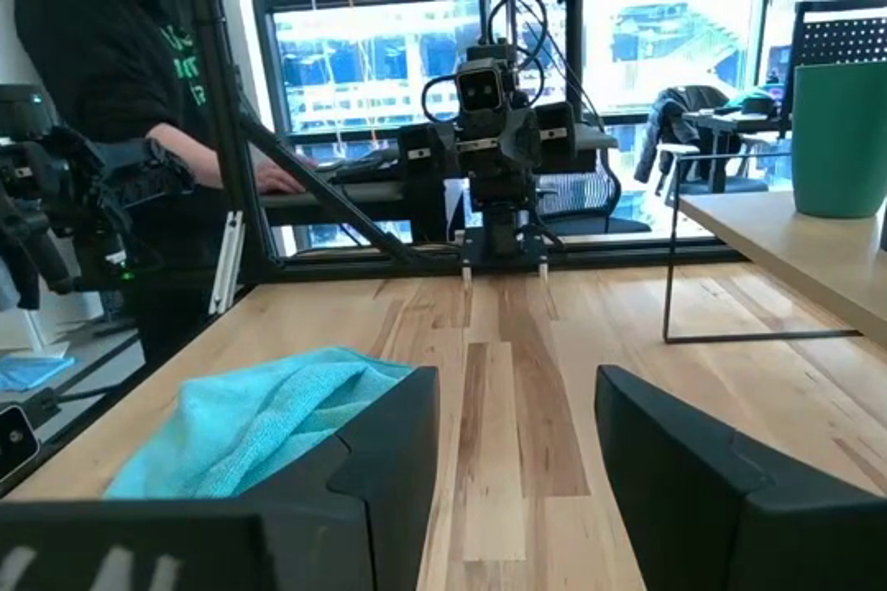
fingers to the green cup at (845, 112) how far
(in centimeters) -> 36.4 centimeters
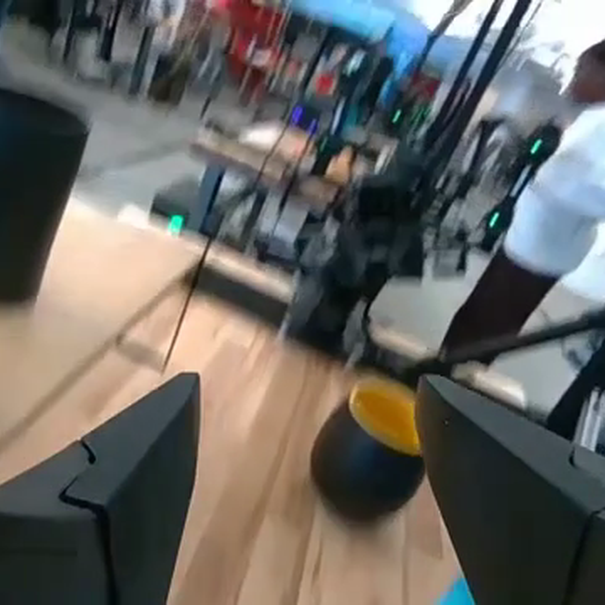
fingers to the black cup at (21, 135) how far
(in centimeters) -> 26.0 centimeters
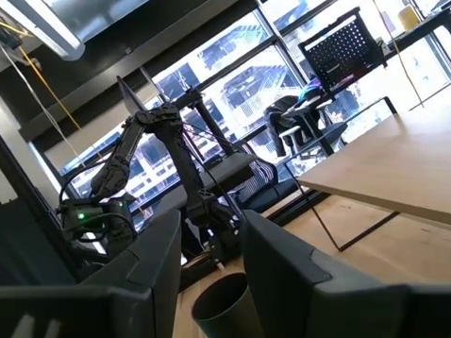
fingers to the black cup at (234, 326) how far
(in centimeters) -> 24.4 centimeters
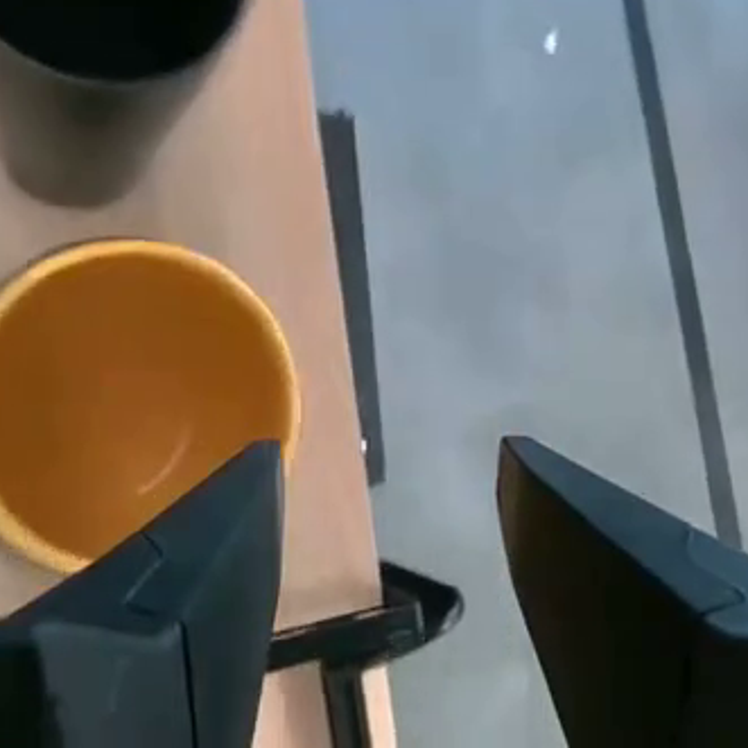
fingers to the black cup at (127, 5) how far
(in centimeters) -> 19.5 centimeters
